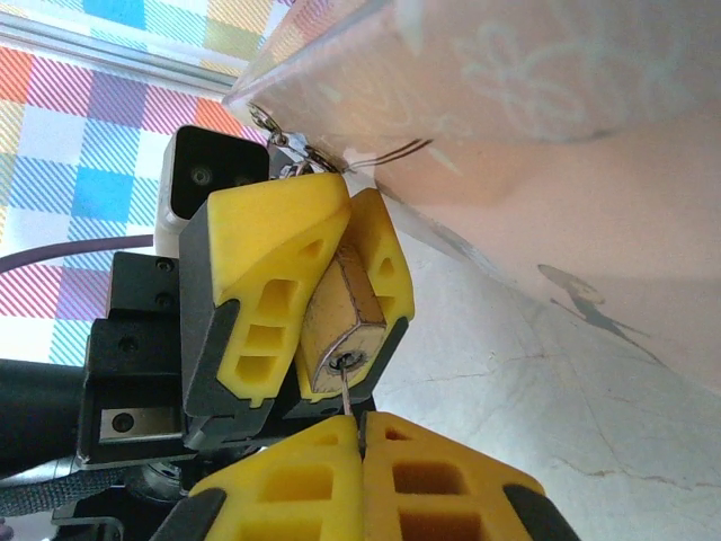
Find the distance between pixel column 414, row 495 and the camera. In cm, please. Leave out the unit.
6

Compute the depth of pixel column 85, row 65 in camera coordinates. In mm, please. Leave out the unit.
769

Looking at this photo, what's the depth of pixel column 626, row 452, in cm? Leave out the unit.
17

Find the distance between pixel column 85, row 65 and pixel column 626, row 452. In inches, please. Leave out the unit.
37

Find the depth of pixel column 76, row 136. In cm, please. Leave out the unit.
76

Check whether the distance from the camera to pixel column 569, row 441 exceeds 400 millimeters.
no

